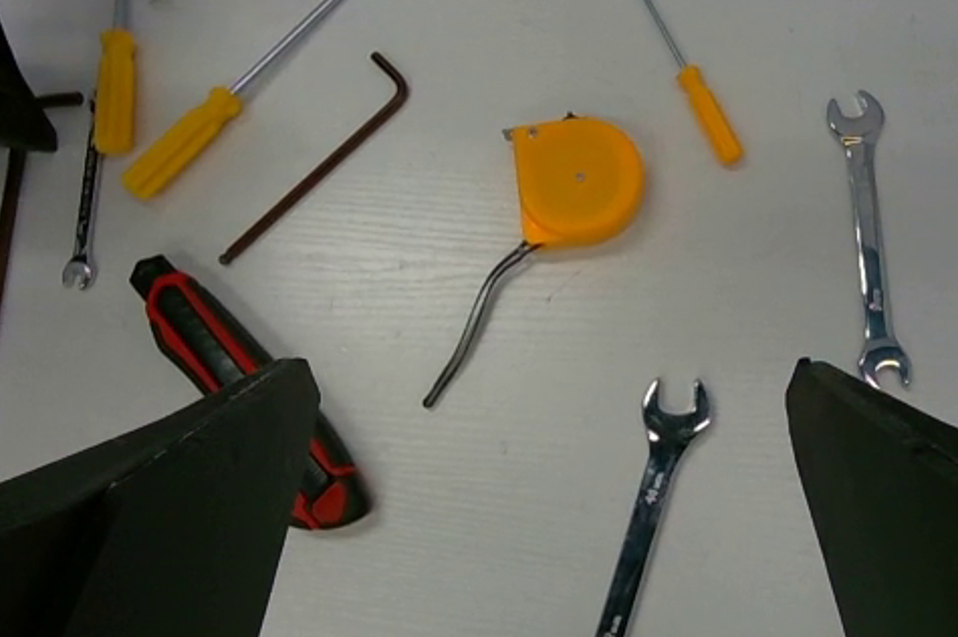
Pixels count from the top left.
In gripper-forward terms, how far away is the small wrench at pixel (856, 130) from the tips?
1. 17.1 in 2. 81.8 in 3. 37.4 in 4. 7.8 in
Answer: 4. 7.8 in
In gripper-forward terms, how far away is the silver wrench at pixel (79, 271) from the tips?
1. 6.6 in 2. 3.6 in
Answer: 1. 6.6 in
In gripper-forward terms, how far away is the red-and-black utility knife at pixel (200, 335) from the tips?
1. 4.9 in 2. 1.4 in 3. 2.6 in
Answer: 1. 4.9 in
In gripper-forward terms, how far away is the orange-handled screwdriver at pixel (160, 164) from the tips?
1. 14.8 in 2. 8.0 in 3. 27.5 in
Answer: 2. 8.0 in
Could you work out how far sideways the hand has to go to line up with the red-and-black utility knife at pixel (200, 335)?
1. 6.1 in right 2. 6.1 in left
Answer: 2. 6.1 in left
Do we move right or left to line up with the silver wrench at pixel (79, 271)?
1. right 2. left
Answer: 2. left
